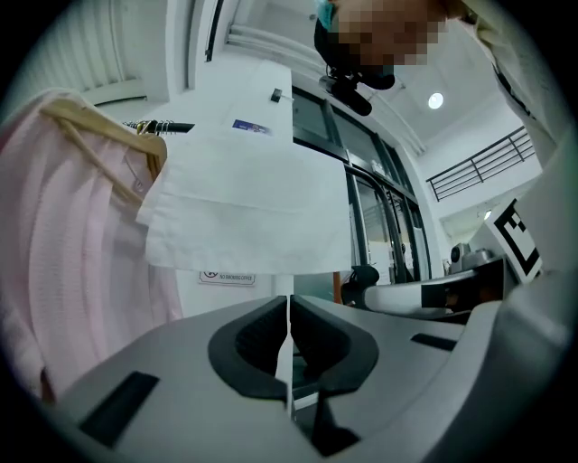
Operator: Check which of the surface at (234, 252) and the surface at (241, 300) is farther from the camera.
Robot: Checking the surface at (234, 252) against the surface at (241, 300), the farther from the camera turns out to be the surface at (241, 300).
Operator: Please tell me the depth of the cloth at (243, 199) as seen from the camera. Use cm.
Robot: The camera's distance to the cloth at (243, 199) comes out to 23.5 cm.
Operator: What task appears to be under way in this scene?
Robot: Handling or hanging laundry
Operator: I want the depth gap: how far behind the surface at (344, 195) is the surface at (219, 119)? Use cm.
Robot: Measured from the camera, the surface at (219, 119) sits behind the surface at (344, 195) by 39.2 cm.
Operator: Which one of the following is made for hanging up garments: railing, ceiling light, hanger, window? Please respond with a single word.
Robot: Hanger
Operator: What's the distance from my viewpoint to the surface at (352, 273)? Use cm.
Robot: The estimated depth of the surface at (352, 273) from the camera is 100.9 cm.
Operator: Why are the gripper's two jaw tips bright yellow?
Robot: They are black, not yellow.
